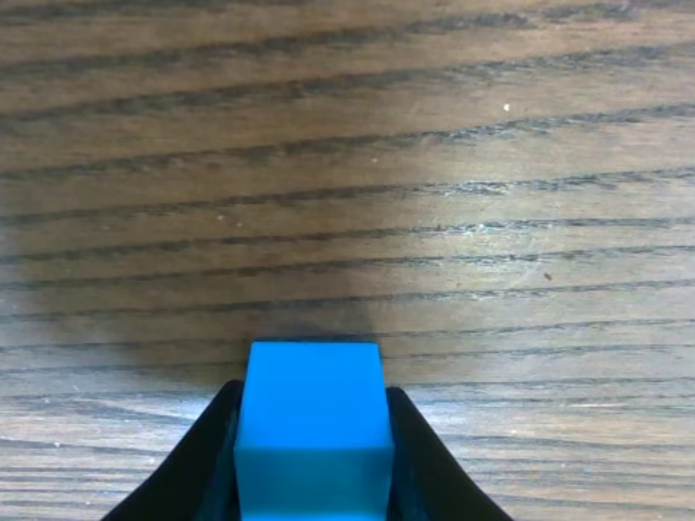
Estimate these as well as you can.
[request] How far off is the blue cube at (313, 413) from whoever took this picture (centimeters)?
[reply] 8.0
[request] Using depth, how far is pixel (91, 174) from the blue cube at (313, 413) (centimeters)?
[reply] 5.6
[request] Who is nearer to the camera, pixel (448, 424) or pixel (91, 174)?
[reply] pixel (91, 174)
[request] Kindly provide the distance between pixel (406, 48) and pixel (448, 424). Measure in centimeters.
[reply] 8.2
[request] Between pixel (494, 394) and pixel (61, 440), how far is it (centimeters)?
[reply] 10.1
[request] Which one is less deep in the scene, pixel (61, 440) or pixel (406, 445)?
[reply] pixel (406, 445)
